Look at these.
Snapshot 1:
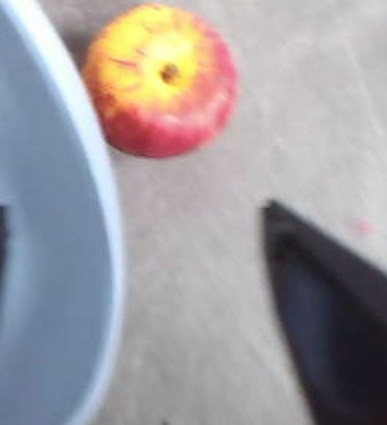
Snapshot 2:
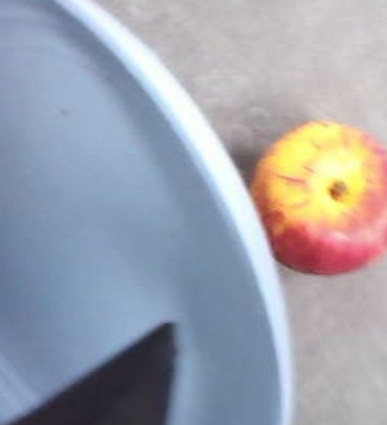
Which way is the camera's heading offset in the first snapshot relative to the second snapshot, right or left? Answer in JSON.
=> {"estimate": "right"}
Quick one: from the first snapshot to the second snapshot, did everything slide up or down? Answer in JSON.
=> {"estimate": "down"}
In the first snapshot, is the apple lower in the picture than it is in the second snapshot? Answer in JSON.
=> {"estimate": "no"}
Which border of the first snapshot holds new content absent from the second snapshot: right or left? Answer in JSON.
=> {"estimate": "right"}
